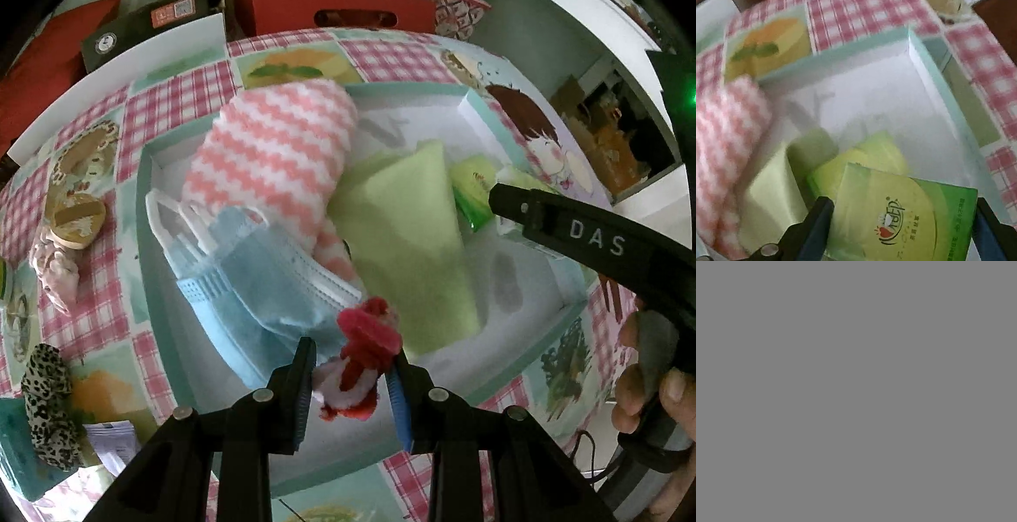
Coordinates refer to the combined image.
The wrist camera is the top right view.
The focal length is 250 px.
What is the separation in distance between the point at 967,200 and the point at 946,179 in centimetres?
7.2

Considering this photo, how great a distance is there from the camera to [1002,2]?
0.698ft

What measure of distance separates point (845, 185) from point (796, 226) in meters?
0.028

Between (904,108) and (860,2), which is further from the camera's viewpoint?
(860,2)

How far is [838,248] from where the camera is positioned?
9.5 centimetres

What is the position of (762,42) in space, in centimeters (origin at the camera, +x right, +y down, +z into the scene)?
(-11.4, -10.2, 26.6)

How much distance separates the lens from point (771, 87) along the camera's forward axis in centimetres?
21.1

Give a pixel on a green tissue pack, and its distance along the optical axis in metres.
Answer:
(903,223), 0.092 metres

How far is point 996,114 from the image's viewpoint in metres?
0.171

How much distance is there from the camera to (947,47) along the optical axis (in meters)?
0.209

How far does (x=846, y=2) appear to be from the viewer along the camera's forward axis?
0.857ft

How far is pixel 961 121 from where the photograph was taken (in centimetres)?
15.0

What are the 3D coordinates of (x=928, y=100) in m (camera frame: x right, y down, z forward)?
(0.056, -0.024, 0.188)

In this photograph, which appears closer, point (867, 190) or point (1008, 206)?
point (867, 190)

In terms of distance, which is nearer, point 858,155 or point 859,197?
point 859,197

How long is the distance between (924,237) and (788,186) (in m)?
0.088

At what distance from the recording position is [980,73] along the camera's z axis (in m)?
0.191

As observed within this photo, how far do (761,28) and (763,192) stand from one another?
0.212 meters
